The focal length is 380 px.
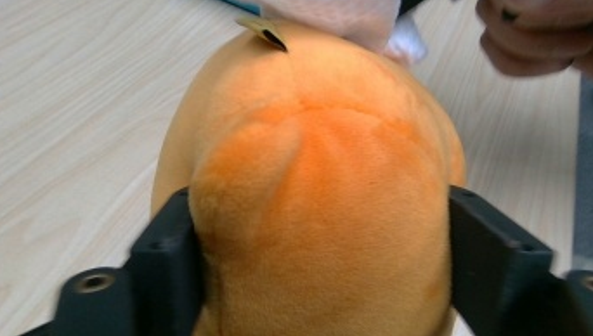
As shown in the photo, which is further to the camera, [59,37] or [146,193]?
[59,37]

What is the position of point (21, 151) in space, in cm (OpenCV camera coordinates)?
(-16.2, -1.0, 21.6)

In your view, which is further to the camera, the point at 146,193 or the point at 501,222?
the point at 146,193

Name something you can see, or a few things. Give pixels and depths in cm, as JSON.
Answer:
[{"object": "small tan tag", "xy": [266, 32], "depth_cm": 9.1}]

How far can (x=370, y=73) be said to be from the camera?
0.278 feet

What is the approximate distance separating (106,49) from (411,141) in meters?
0.282

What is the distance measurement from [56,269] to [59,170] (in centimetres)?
6.4

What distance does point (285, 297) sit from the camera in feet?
0.229

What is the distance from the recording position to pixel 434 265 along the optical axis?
78 millimetres

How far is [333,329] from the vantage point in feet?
0.230

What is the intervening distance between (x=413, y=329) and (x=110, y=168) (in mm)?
192

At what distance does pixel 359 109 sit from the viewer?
0.258 feet

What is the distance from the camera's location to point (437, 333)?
3.22 inches

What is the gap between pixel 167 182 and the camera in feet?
0.339

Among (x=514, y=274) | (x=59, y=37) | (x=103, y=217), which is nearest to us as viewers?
(x=514, y=274)

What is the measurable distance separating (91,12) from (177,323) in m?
0.337

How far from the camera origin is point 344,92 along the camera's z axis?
0.080 m

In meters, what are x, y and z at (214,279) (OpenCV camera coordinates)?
(-0.016, 0.022, 0.074)
